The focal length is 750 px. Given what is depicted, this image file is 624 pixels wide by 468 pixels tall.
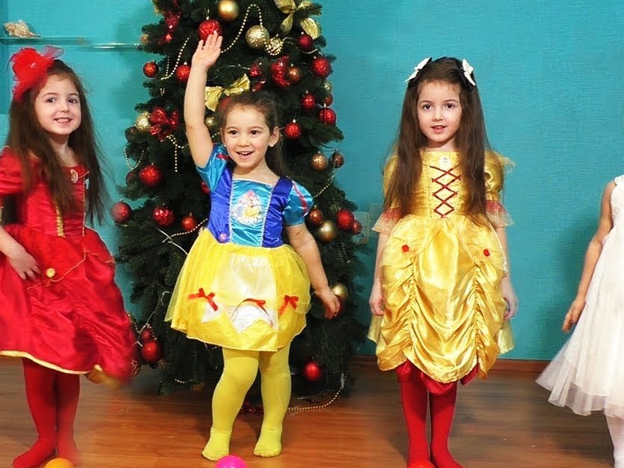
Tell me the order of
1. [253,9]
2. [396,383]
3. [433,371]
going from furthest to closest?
[396,383] → [253,9] → [433,371]

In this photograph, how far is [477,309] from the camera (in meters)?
2.44

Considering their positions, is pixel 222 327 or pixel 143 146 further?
pixel 143 146

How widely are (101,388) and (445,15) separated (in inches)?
95.1

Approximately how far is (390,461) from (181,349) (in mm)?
956

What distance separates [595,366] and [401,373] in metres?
0.61

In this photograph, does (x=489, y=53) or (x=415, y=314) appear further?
(x=489, y=53)

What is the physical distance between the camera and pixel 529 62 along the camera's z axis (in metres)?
3.76

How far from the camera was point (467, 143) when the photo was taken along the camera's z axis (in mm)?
2474

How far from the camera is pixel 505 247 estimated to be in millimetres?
2548

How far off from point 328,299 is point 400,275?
0.32 metres

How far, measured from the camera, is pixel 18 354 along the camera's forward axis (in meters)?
2.28

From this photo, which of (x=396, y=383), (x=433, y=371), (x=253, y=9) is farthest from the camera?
(x=396, y=383)

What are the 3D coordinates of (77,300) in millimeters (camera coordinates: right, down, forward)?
(-749, 212, 2360)

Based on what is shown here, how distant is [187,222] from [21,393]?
3.72 feet

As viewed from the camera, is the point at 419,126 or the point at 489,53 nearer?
the point at 419,126

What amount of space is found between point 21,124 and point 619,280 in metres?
1.98

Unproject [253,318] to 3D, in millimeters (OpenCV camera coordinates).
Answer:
(-190, 275, 2458)

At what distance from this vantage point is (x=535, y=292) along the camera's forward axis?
12.7 ft

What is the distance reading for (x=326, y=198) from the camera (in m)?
3.13

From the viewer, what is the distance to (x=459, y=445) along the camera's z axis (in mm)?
2829

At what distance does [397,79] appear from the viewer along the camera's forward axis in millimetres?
3772

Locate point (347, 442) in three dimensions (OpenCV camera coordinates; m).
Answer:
(0.13, 0.77, 2.81)
